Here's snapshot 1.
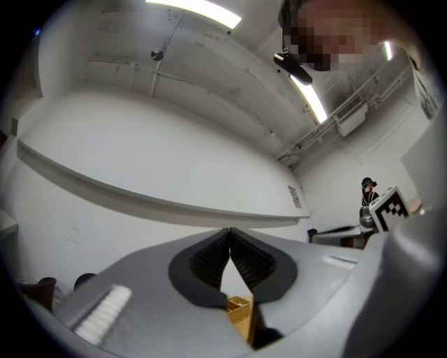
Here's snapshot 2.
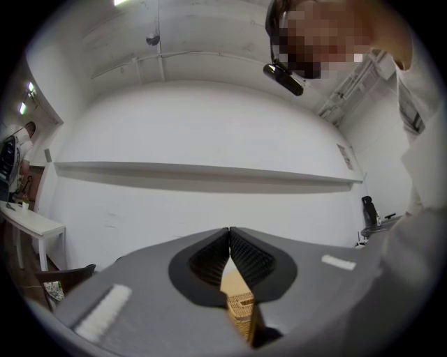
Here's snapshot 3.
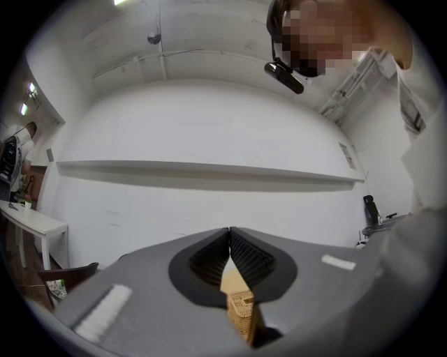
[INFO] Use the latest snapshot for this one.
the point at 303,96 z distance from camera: 1.42m
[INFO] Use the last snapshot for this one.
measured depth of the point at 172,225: 0.67m
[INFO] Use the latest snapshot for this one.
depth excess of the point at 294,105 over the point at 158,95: 0.45m
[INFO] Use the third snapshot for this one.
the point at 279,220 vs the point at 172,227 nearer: the point at 172,227
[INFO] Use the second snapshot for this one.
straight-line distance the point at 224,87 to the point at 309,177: 1.64m
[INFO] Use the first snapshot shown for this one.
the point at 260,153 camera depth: 2.21m
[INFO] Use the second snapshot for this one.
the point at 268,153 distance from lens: 0.86m
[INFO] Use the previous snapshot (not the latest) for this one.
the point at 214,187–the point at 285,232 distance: 0.72m
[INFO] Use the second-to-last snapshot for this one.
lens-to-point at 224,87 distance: 1.28m
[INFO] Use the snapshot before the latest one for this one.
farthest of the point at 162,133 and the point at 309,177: the point at 309,177
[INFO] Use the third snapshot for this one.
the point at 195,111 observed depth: 0.93m
